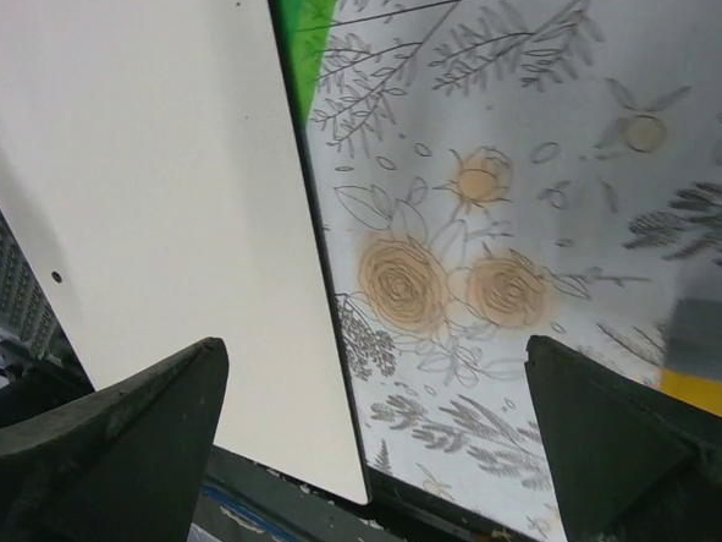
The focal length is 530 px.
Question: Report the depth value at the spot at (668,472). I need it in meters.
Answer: The depth is 0.074m.

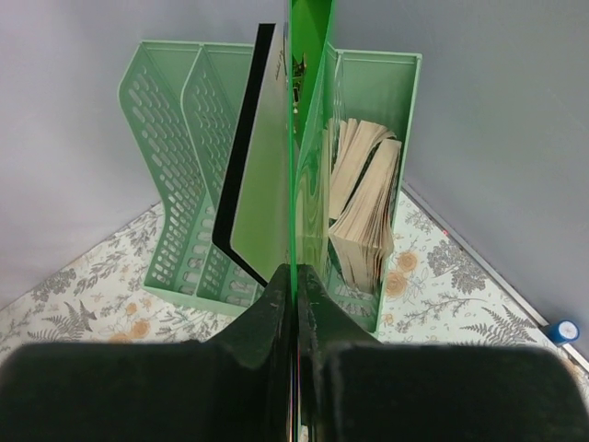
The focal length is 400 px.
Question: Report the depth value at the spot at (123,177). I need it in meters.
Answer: The depth is 0.621m.

